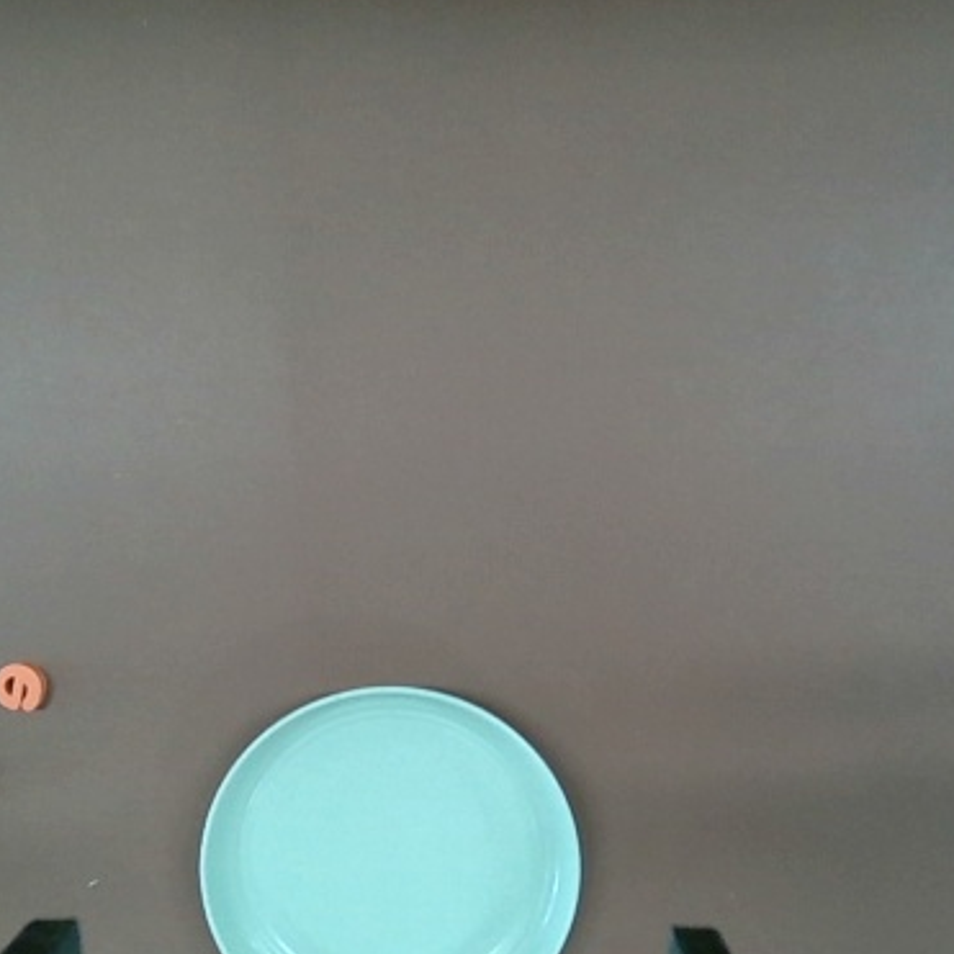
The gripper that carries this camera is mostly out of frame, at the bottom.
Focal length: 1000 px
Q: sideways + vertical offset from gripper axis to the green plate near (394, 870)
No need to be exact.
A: left: 1 cm and down: 13 cm
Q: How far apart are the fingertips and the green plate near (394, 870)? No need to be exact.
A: about 38 cm
